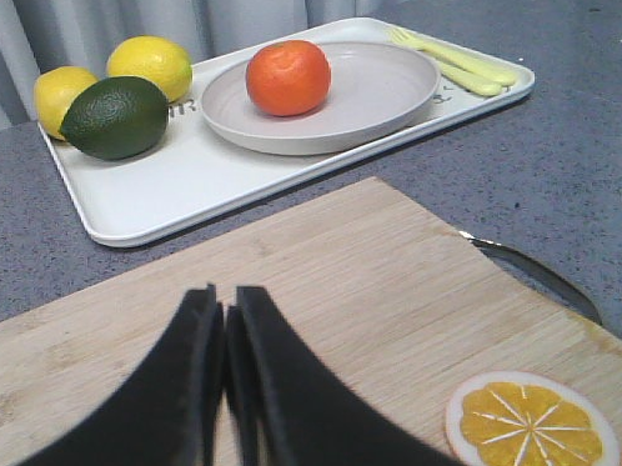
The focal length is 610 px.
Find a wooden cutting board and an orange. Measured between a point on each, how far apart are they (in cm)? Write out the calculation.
Wooden cutting board: pixel (402, 306), depth ≈ 29.7 cm
Orange: pixel (289, 75), depth ≈ 48.7 cm
Gap across the image ≈ 15.0 cm
Depth gap = 48.7 − 29.7 = 19.0 cm
Total distance = √(gap across the image² + depth gap²) = √(15.0² + 19.0²) = 24.2 cm
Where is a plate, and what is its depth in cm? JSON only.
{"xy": [382, 88], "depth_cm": 54.7}
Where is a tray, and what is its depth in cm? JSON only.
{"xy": [136, 200], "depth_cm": 44.7}
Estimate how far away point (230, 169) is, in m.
0.465
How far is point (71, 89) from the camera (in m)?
0.520
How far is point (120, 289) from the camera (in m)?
0.342
